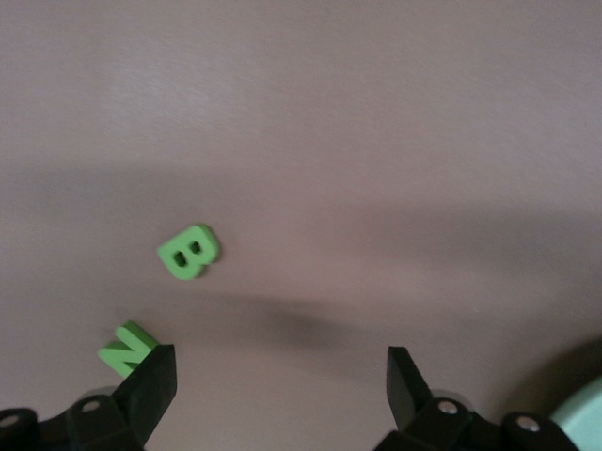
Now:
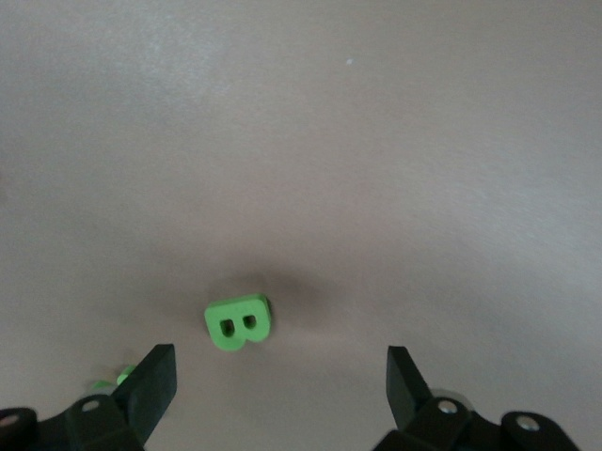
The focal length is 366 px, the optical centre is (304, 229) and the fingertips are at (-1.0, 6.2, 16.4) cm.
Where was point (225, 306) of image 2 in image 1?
[171, 241]
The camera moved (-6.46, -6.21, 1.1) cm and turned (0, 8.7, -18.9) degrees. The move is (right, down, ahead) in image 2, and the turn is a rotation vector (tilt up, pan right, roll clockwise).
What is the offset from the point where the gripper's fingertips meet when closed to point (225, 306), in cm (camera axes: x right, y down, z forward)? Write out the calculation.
Match in image 1: (171, 241)
Lens distortion: small
Without the rotation = (171, 241) rotated by (0, -8.7, 18.9) degrees = (109, 185)
Parallax in y = 185 - 306 = -121 px
Pixels from centre = 185 - 229 = -44 px
Depth = (focal length * move down - pixels from centre * move ahead) / parallax = (366 * (-6.21) - (-44) * 1.1) / (-121) = (-2272.86 - (-48.4)) / (-121) = -2224.46 / (-121) = 18.4 cm
Right of the camera = (x - centre x) * depth / focal length = (225 - 304) * 18.4 / 366 = -4.0 cm
Down from the camera = (y - centre y) * depth / focal length = (306 - 229) * 18.4 / 366 = 3.9 cm
From the fingertips = (right, down, depth) - fingertips = (-4.0, 3.9, 18.4) - (-1.0, 6.2, 16.4) = (-3.0, -2.3, 2.0) cm
Between the fingers? no
